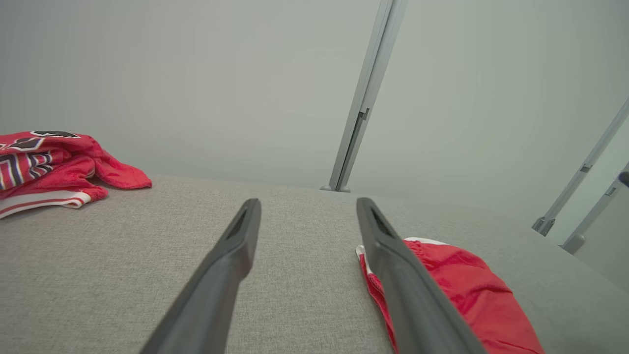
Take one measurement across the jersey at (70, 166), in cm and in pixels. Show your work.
Real size ≈ 8.9 cm
Edge pixels: (66, 132), (77, 208)
Size in pixels = √((77 − 66)² + (208 − 132)²) = 77 px
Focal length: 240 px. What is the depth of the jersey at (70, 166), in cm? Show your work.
Distance from the camera = focal length × real size / size in pixels = 240 × 8.9 / 77 = 27.7 cm
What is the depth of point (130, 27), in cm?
50.1
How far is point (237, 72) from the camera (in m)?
0.582
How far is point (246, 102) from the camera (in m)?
0.617
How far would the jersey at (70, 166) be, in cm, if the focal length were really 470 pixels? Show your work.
Distance from the camera = focal length × real size / size in pixels = 470 × 8.9 / 77 = 54.3 cm
